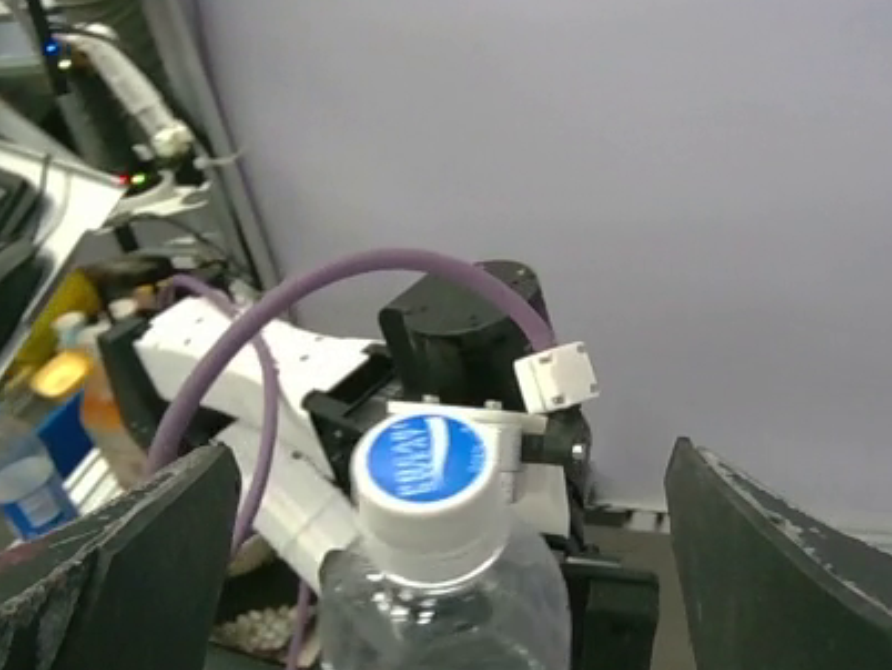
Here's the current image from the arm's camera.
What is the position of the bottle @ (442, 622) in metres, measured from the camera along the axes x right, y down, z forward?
(-0.007, 0.060, 0.188)
